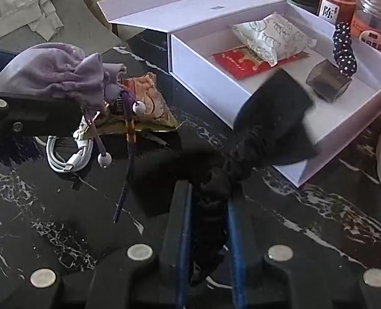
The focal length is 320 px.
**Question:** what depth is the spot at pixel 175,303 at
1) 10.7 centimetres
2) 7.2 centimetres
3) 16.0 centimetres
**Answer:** 2) 7.2 centimetres

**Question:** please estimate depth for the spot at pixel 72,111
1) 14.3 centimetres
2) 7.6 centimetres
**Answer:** 1) 14.3 centimetres

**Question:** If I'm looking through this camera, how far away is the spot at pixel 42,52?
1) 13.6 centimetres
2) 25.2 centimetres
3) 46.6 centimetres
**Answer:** 1) 13.6 centimetres

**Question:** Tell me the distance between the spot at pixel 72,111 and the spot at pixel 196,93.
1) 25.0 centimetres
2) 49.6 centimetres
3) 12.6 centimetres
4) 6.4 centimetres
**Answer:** 1) 25.0 centimetres

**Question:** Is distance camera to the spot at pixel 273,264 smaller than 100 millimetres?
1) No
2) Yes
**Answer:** 2) Yes

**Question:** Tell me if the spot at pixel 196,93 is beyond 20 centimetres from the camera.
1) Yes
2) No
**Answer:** 1) Yes

